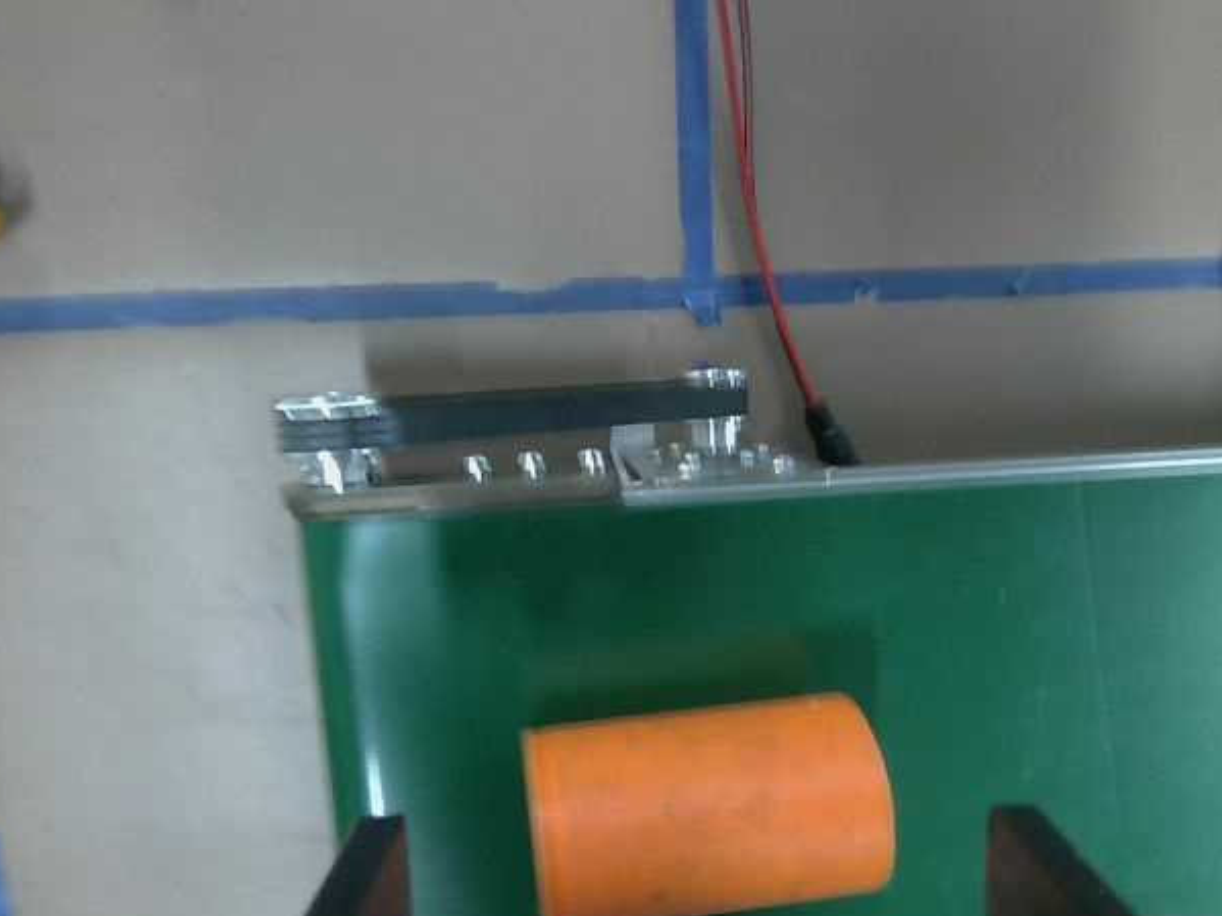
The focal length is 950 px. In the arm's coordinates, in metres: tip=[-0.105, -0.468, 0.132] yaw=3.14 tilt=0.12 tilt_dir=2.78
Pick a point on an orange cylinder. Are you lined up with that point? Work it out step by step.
Orange cylinder: at (684, 815)
Where the gripper would land: (631, 671)
Offset right in the image ≈ 0.008 m
Offset up in the image ≈ -0.025 m
Image right, in the arm's axes = (cos(yaw), sin(yaw)) = (cos(3.14), sin(3.14)) = (-1.000, 0.002)
Image up, in the arm's axes = (-sin(yaw), cos(yaw)) = (-0.002, -1.000)
Move = offset right × image right + offset up × image up = 0.008 × (-1.000, 0.002) + (-0.025) × (-0.002, -1.000) = (-0.008, 0.025) m
New position = tip + move = (-0.105, -0.468) + (-0.008, 0.025) = (-0.113, -0.443) m
Length of the move = √((-0.008)² + 0.025²) = 0.026 m
Lined up (within 0.02 m)? 0.026 ≥ 0.02, so no
